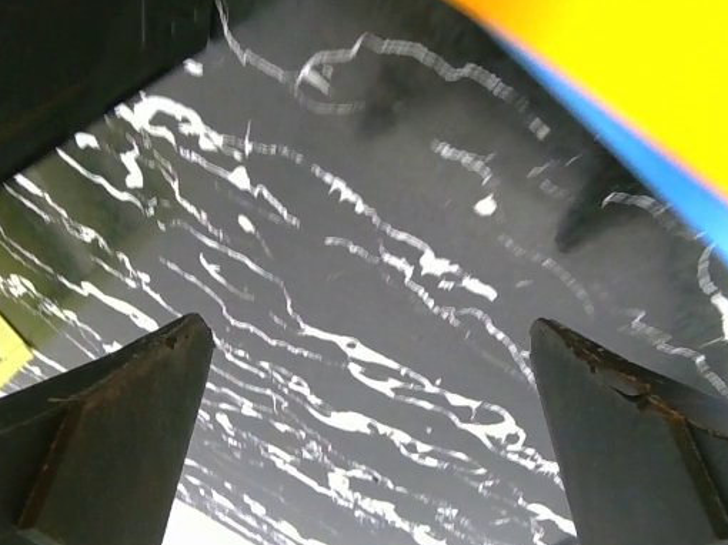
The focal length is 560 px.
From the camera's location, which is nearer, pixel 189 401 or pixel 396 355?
pixel 189 401

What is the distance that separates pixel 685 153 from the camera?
11.1 centimetres

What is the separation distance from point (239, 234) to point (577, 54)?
13.7cm

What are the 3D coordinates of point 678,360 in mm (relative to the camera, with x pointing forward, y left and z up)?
(163, -94, -26)

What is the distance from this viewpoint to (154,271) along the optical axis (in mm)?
251

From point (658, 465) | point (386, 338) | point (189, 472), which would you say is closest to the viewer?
point (658, 465)

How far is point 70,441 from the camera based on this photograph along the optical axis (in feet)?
0.271

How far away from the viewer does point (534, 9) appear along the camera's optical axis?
10.5cm

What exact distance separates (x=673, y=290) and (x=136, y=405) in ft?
0.439

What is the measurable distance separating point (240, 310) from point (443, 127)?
0.138 meters

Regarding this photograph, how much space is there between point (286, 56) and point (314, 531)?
37.1 centimetres

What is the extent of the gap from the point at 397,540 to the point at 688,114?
0.332 metres

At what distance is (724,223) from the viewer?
0.389 feet

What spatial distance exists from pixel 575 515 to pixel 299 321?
139 mm

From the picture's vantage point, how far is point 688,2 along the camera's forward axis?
3.69 inches

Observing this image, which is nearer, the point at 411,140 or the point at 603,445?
the point at 603,445

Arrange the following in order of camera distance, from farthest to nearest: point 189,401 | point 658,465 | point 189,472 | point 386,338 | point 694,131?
1. point 189,472
2. point 386,338
3. point 189,401
4. point 694,131
5. point 658,465

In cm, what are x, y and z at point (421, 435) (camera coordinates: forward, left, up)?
(25.7, -2.7, -7.5)

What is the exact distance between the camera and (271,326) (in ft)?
0.797

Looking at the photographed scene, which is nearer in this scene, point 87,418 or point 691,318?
point 87,418

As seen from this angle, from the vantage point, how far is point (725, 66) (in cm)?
9.8

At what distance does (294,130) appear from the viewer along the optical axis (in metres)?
0.162

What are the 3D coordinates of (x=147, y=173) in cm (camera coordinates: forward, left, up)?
(20.5, 7.9, 3.7)
